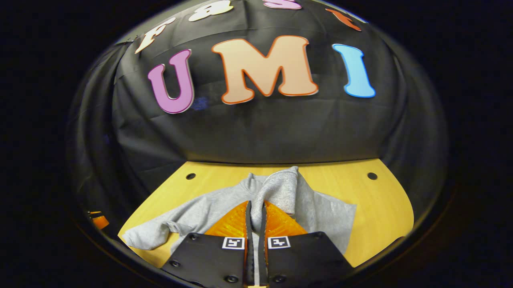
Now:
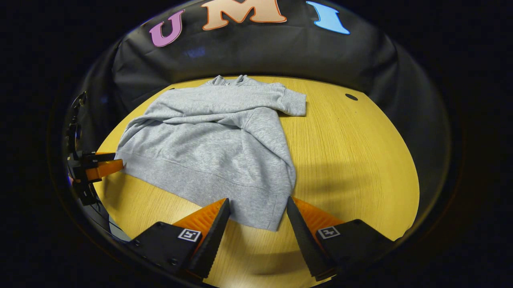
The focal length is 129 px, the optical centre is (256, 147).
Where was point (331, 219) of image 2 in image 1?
on the gripper
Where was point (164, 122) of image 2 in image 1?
hidden
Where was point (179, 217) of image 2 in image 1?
out of view
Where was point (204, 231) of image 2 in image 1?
on the gripper
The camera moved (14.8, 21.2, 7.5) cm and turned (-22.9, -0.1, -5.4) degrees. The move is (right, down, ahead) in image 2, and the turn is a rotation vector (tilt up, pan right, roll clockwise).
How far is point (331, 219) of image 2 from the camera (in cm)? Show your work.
Match in image 1: it moves with the camera, so can't triangulate
Depth by eye: about 8.3 cm
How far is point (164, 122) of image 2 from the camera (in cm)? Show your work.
Match in image 1: hidden, so can't triangulate
Depth by eye: about 27.6 cm
